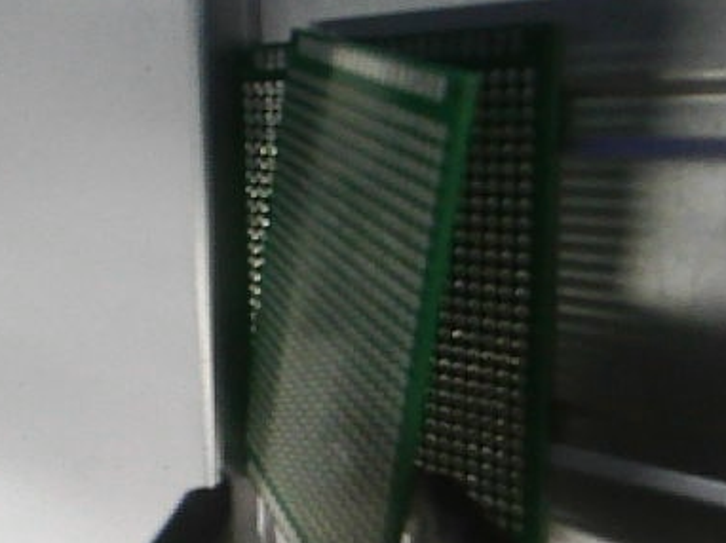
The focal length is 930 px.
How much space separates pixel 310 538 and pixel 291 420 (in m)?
0.019

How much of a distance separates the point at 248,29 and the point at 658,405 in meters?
0.089

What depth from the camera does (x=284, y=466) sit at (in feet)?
0.491

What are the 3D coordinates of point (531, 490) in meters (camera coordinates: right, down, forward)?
(0.024, 0.032, 0.136)

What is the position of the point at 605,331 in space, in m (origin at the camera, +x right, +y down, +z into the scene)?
(0.032, 0.008, 0.128)

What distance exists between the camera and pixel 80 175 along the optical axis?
19.9 cm

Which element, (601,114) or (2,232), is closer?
(601,114)

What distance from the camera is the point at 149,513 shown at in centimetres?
20.1

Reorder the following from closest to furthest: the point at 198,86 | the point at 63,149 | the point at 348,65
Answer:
the point at 348,65 < the point at 198,86 < the point at 63,149

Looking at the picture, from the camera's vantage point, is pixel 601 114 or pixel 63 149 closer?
pixel 601 114

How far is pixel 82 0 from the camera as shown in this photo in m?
0.191

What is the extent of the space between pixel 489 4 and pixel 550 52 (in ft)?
0.040

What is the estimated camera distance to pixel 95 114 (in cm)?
19.3

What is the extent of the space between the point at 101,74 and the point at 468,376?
0.102 m

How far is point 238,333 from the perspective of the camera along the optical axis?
0.168 metres

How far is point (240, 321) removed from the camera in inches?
6.61

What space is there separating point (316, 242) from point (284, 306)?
0.017 meters

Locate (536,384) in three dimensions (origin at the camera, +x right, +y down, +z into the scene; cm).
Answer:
(2.5, 1.6, 13.4)

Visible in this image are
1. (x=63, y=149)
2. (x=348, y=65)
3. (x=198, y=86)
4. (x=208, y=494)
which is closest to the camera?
(x=208, y=494)

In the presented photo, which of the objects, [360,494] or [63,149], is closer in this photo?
[360,494]

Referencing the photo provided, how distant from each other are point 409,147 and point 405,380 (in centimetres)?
2.8

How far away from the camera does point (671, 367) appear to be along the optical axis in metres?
0.124

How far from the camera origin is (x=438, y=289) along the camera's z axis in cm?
11.0
